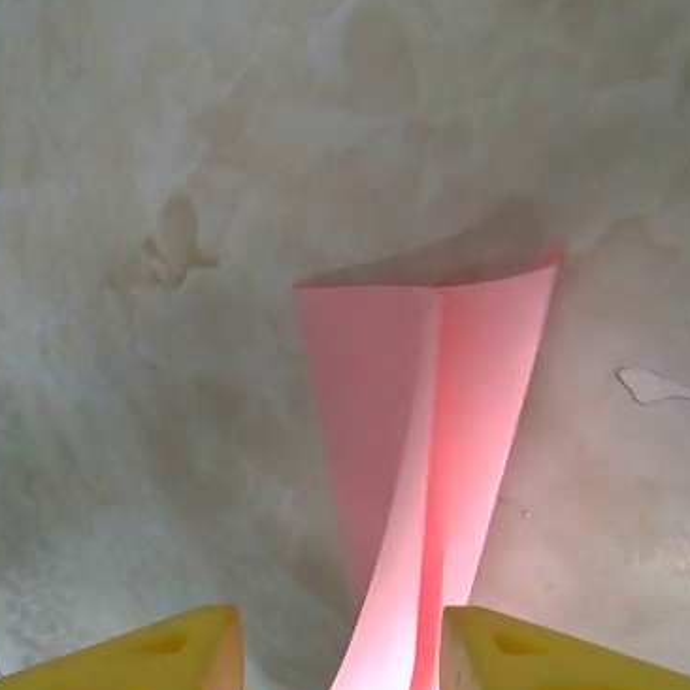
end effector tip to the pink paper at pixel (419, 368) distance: 3.5 inches
